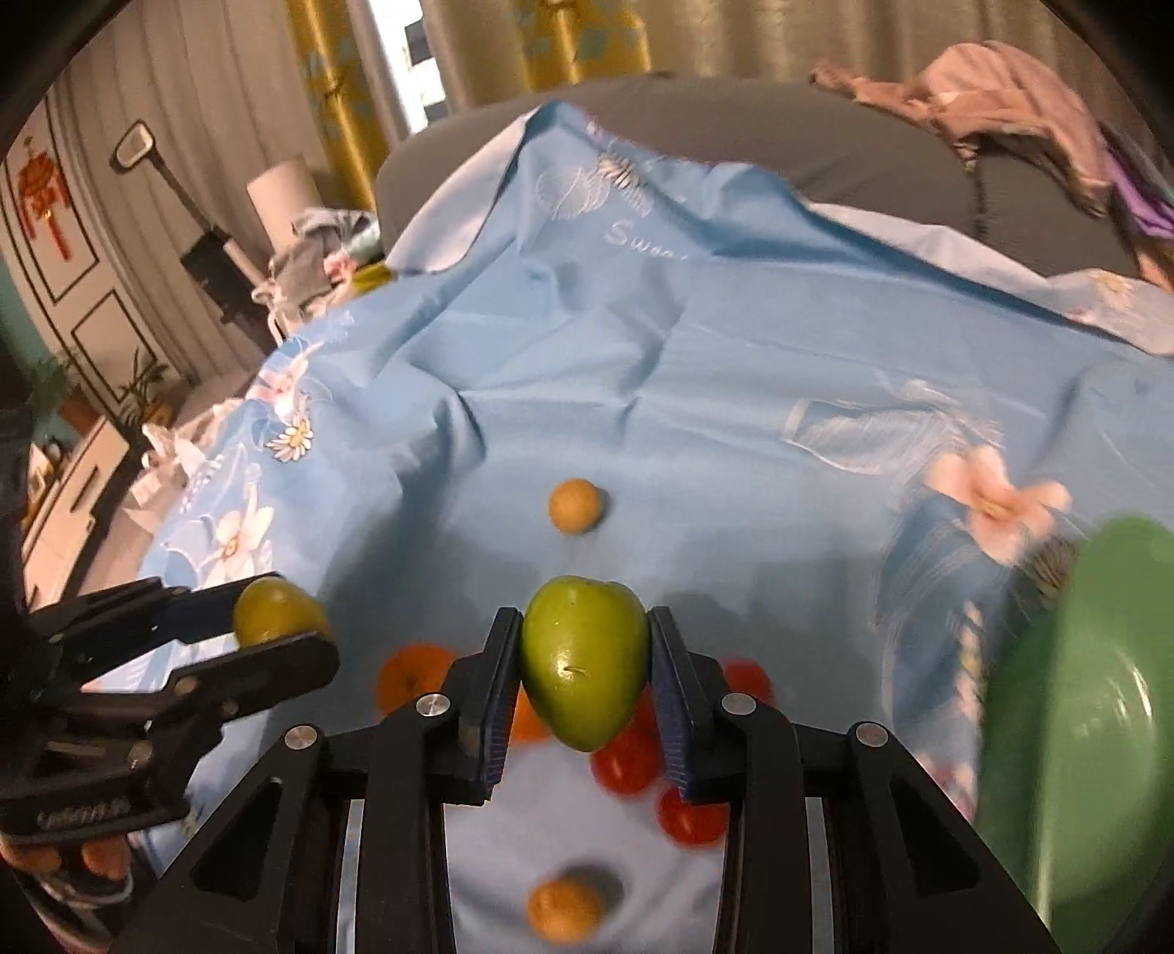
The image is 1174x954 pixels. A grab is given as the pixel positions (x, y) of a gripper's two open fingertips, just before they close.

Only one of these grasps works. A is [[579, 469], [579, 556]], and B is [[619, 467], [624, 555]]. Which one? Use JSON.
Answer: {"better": "A", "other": "misses"}

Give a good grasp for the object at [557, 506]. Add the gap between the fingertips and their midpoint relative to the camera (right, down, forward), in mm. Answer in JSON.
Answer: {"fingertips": [[530, 524], [621, 496]], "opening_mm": 48, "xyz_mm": [-5, 3, 225]}

